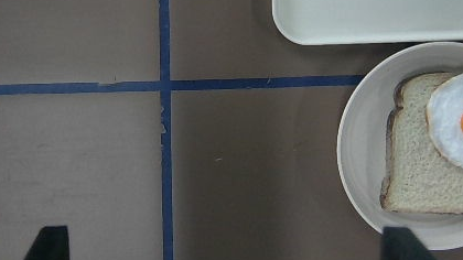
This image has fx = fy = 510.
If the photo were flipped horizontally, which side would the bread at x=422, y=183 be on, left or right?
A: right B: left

B

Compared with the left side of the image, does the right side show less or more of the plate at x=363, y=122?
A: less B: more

B

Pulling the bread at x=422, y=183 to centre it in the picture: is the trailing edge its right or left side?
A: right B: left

A

